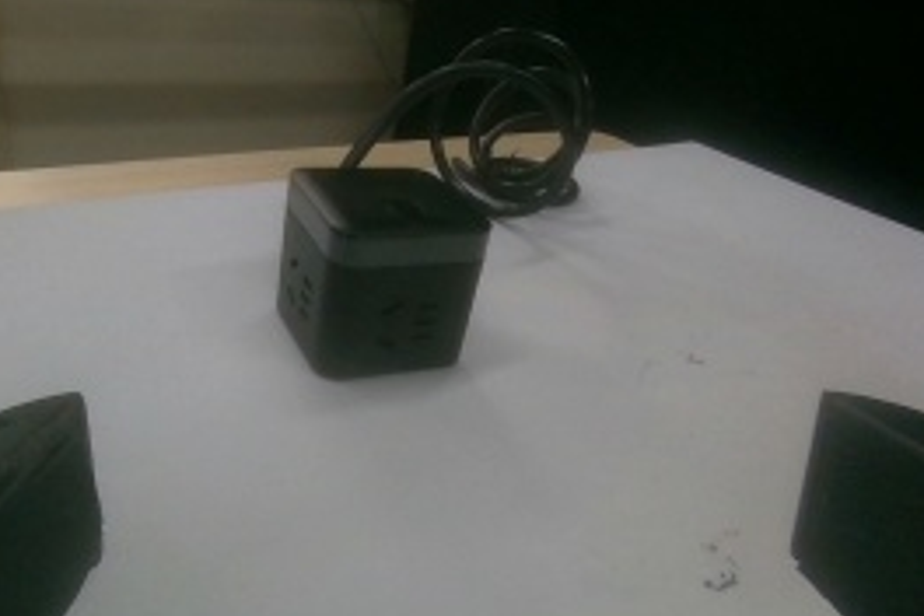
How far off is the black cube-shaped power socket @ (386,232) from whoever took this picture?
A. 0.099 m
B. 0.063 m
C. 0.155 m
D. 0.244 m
D
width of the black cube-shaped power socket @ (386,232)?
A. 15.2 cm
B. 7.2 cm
B
